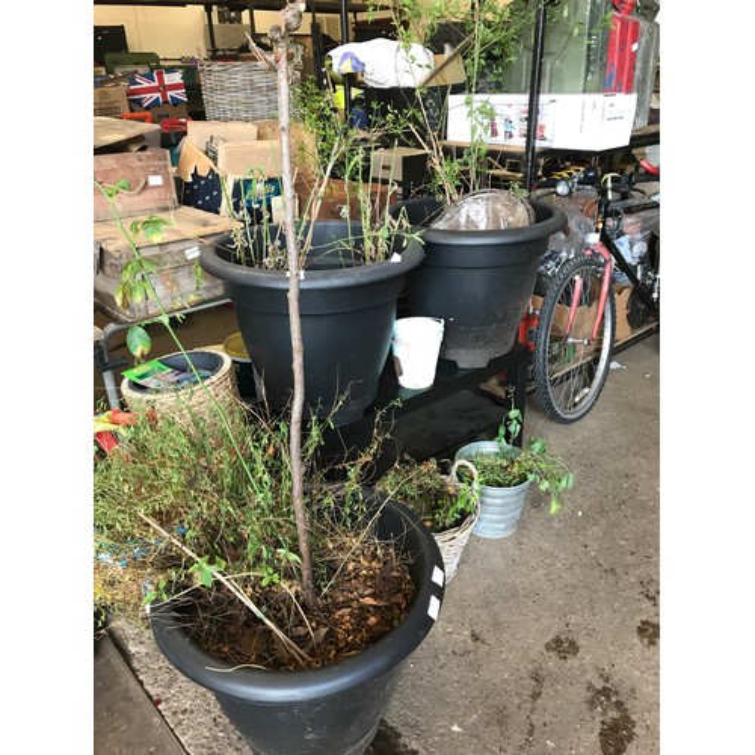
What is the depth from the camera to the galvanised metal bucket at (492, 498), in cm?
172.7
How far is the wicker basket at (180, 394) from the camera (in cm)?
137.9
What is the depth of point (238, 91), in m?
2.62
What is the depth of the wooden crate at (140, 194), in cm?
199.3
